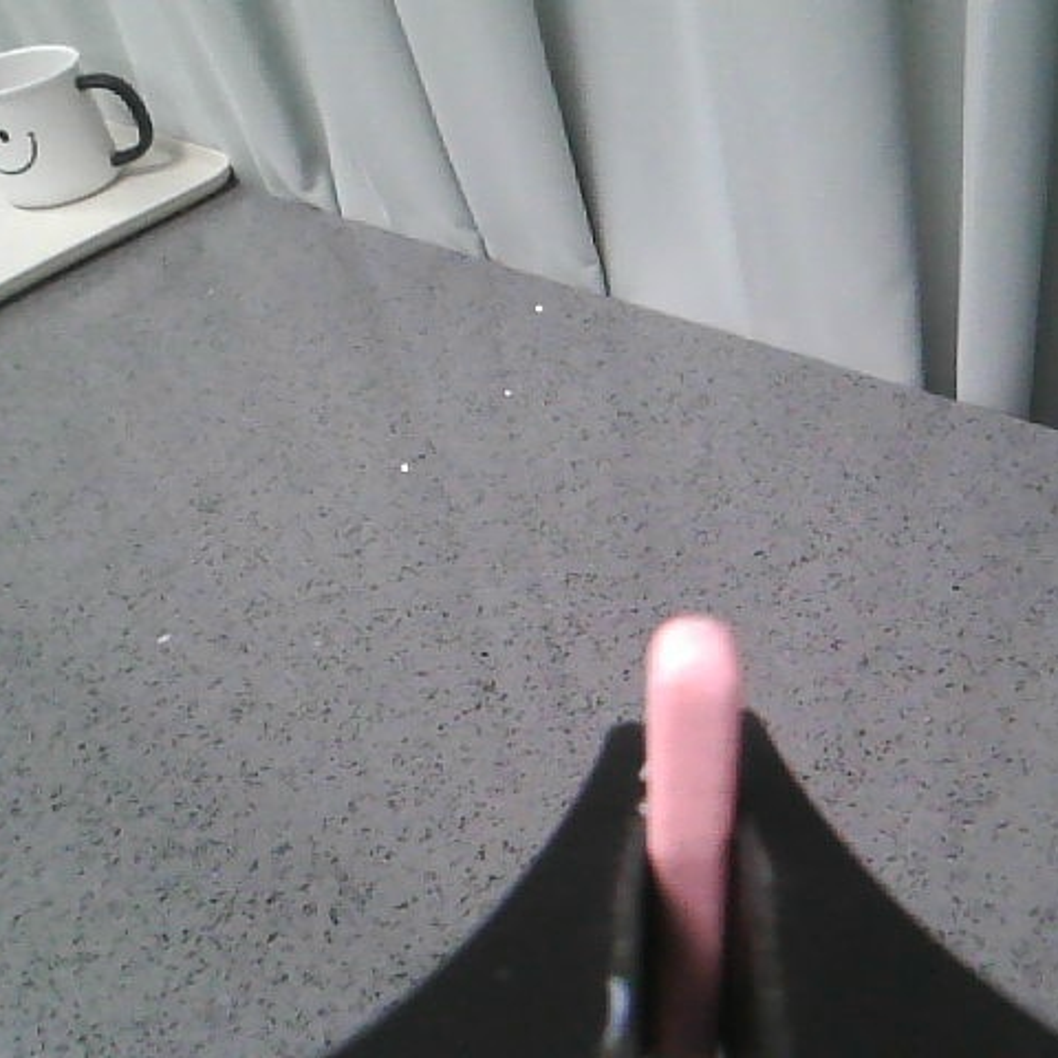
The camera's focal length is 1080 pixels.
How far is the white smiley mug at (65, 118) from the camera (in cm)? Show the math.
Real size ≈ 11.5 cm
Endpoints: (65, 47), (65, 201)
Size in pixels = 201 - 47 = 154 px
Distance = focal length · real size / size in pixels = 1080 · 11.5 / 154 = 80.6 cm
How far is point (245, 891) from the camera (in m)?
0.360
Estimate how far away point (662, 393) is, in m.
0.547
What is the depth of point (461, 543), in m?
0.478
